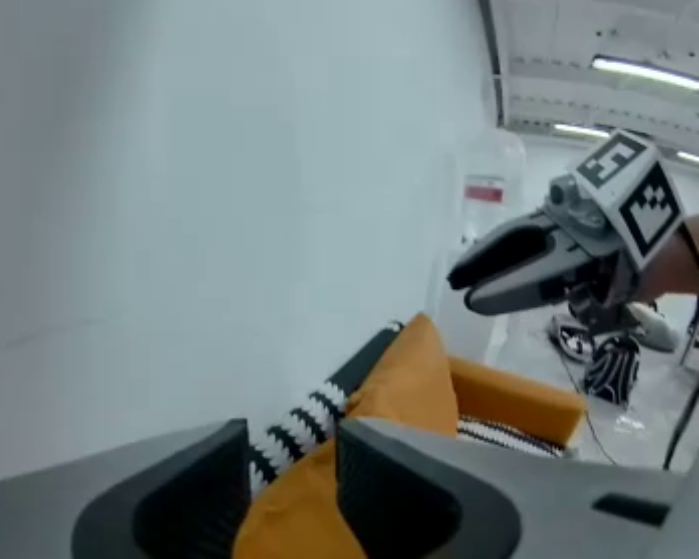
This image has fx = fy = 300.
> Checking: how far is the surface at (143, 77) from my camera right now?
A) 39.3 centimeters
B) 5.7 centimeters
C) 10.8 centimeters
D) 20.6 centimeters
D
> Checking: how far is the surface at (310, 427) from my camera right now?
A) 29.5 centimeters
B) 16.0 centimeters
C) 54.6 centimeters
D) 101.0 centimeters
C
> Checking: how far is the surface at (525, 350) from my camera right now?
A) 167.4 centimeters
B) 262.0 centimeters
B
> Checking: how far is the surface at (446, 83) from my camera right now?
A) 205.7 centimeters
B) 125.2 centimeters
B
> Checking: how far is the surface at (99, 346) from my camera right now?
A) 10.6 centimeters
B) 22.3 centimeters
B
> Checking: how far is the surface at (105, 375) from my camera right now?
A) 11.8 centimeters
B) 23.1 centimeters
B
